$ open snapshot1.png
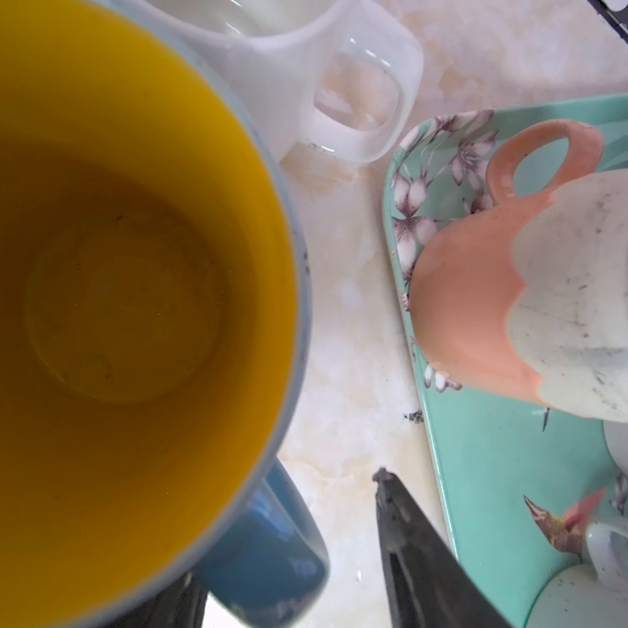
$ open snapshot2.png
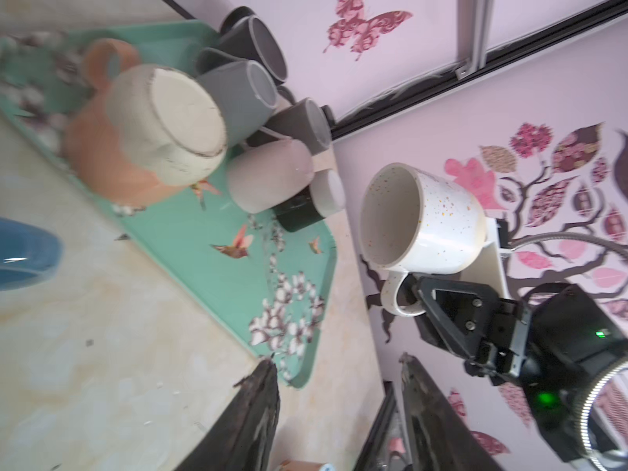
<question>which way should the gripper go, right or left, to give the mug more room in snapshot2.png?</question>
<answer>left</answer>
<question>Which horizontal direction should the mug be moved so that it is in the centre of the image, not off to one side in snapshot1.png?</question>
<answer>left</answer>
